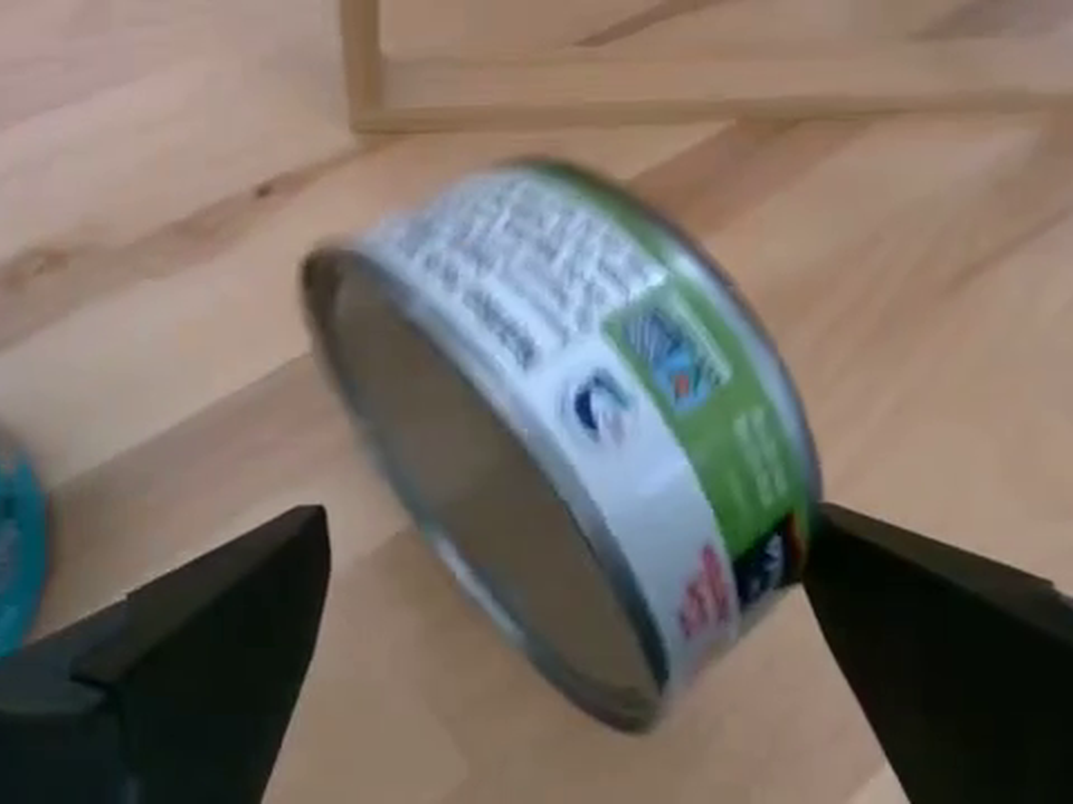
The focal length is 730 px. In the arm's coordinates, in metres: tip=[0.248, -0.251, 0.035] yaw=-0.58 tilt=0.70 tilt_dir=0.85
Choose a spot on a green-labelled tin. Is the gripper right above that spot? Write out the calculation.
Green-labelled tin: at (573, 425)
Where the gripper would land: (564, 535)
Error right in the image ≈ -0.005 m
Error up in the image ≈ 0.006 m
Image right, in the arm's axes = (cos(yaw), sin(yaw)) = (cos(-0.58), sin(-0.58)) = (0.836, -0.548)
Image up, in the arm's axes = (-sin(yaw), cos(yaw)) = (0.548, 0.836)
Move = error right × image right + error up × image up = -0.005 × (0.836, -0.548) + 0.006 × (0.548, 0.836) = (-0.001, 0.008) m
Target = tip + move = (0.248, -0.251) + (-0.001, 0.008) = (0.247, -0.243) m
Distance to move = √((-0.001)² + 0.008²) = 0.008 m
Lined up (within 0.02 m)? 0.008 < 0.02, so yes
